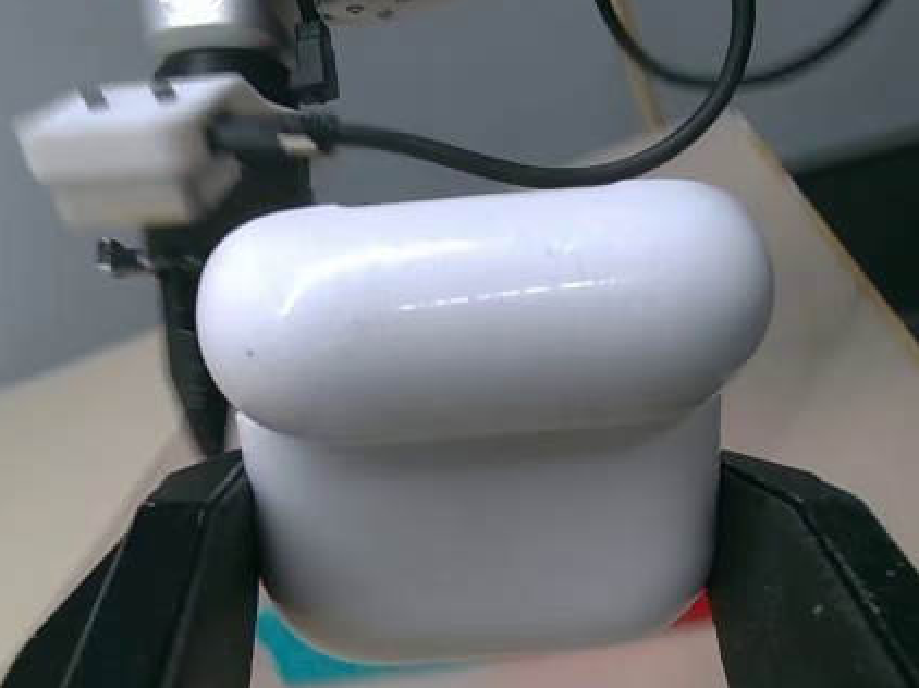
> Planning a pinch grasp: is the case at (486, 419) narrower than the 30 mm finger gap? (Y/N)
N.
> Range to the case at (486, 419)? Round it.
Maybe 0.07 m.
